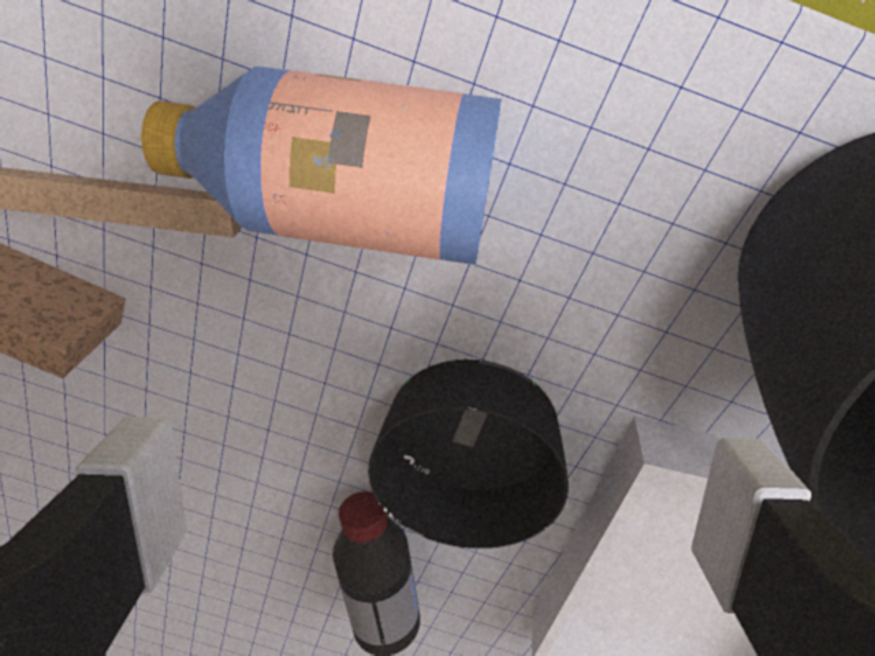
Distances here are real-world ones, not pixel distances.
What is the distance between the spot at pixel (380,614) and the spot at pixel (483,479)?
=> 11.7 cm.
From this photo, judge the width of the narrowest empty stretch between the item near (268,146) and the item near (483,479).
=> 7.7 cm.
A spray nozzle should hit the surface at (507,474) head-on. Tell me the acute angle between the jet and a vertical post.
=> 0°.
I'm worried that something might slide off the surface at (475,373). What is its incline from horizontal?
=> 85°.
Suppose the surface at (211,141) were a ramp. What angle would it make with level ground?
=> 42°.
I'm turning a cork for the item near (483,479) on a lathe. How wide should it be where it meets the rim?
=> 10.6 cm.
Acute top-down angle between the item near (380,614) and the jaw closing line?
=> 84°.
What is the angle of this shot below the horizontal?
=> 56°.
